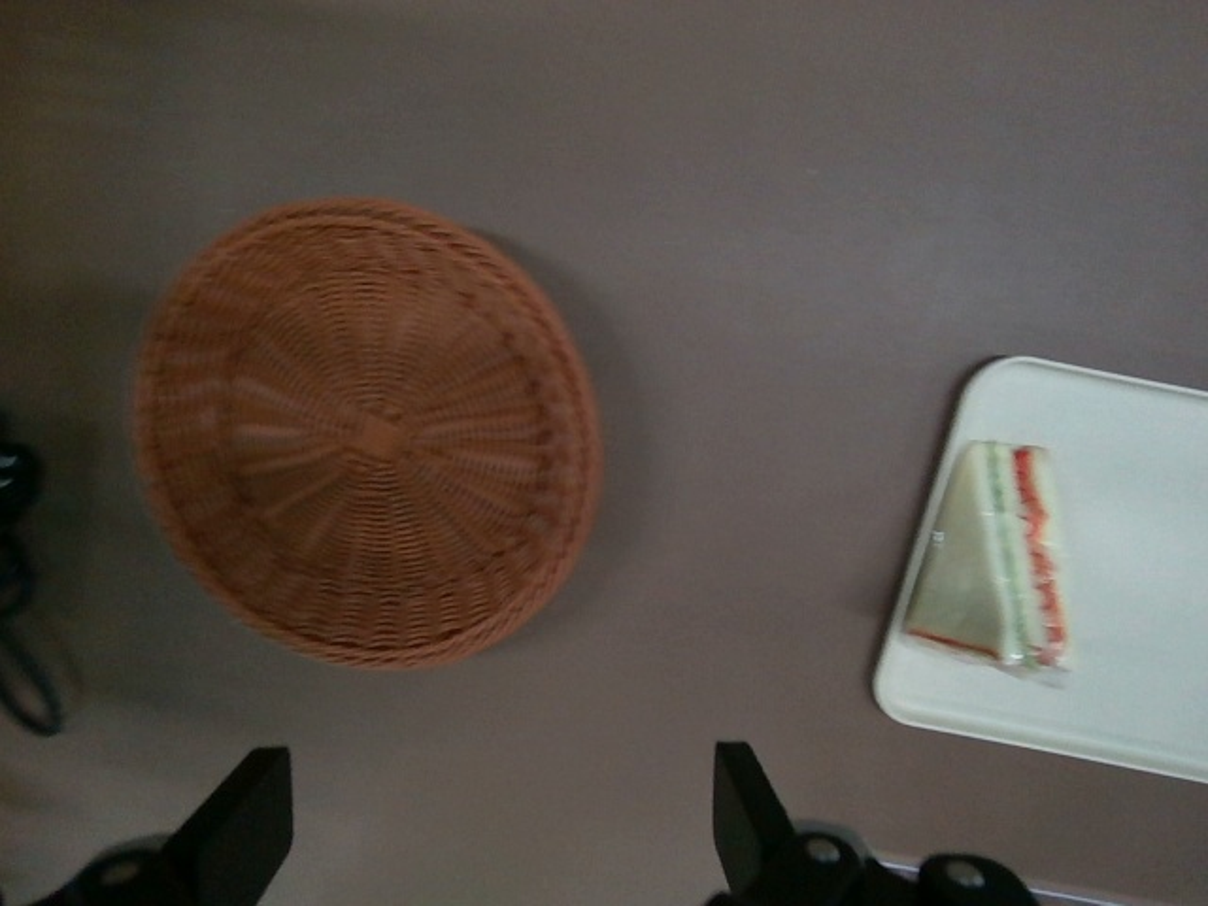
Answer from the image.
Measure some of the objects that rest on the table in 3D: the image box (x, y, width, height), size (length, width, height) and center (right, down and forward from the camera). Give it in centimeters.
- brown wicker basket: [136, 200, 466, 468], [28.3, 28.1, 5.2], [-14.5, -0.8, 47.4] cm

